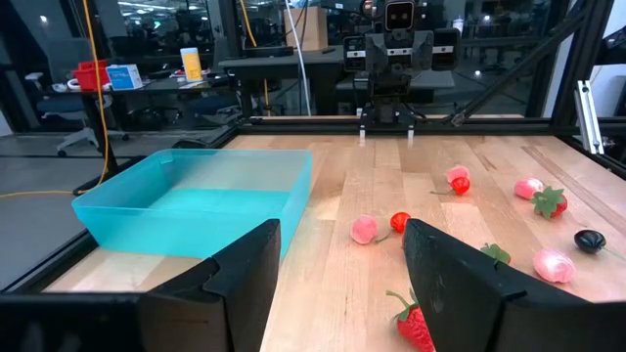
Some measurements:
- Estimate the pale pink fruit near 364,230's real width, not how big it looks in the image. Answer in a sentence.
- To fit around the pale pink fruit near 364,230, the fingers should spread 0.034 m.
- Between the pale pink fruit near 364,230 and the red fruit near 460,184, which is further from where the shot was taken? Answer in a sentence.
- Given the red fruit near 460,184 and the pale pink fruit near 364,230, the farther one from the lens is the red fruit.
- So how far away from us is the red strawberry near 549,199 in this picture? Answer in a sentence.
- The camera's distance to the red strawberry near 549,199 comes out to 0.388 m.
